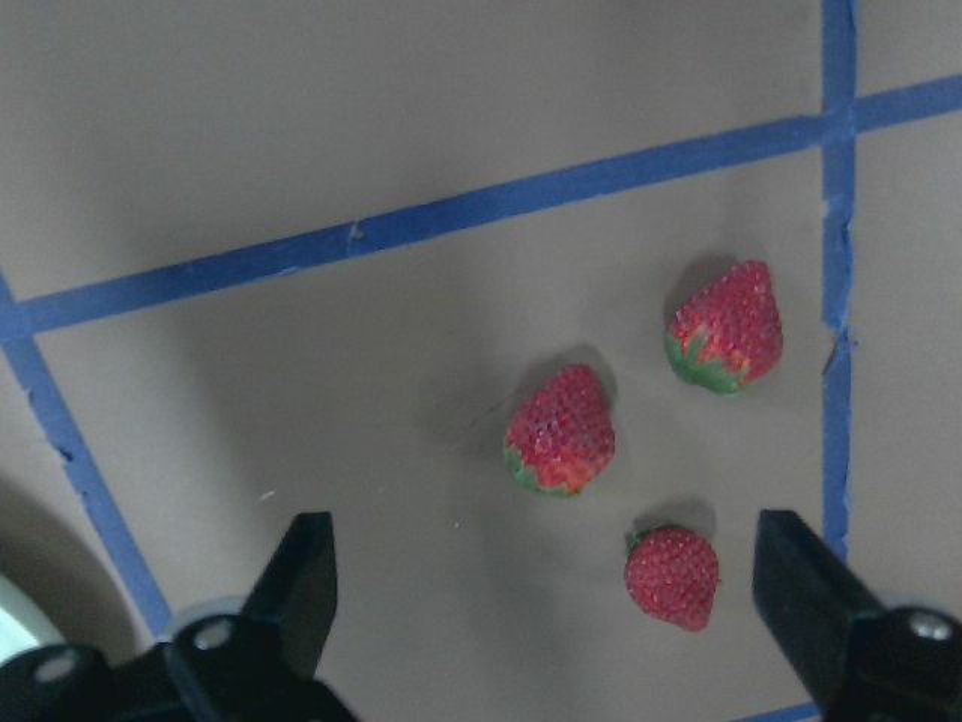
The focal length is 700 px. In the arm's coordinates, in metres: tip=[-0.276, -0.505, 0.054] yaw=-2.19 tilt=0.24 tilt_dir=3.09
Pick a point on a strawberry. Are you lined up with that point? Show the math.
Strawberry: at (559, 439)
Spot straight below the gripper: (513, 429)
Gap right in the image ≈ 0.011 m
Gap up in the image ≈ 0.000 m
Image right, in the arm's axes = (cos(yaw), sin(yaw)) = (cos(-2.19), sin(-2.19)) = (-0.580, -0.814)
Image up, in the arm's axes = (-sin(yaw), cos(yaw)) = (0.814, -0.580)
Move = gap right × image right + gap up × image up = 0.011 × (-0.580, -0.814) + 0.000 × (0.814, -0.580) = (-0.006, -0.009) m
Goal = tip + move = (-0.276, -0.505) + (-0.006, -0.009) = (-0.282, -0.514) m
Distance to move = √((-0.006)² + (-0.009)²) = 0.011 m
Lined up (within 0.02 m)? 0.011 < 0.02, so yes
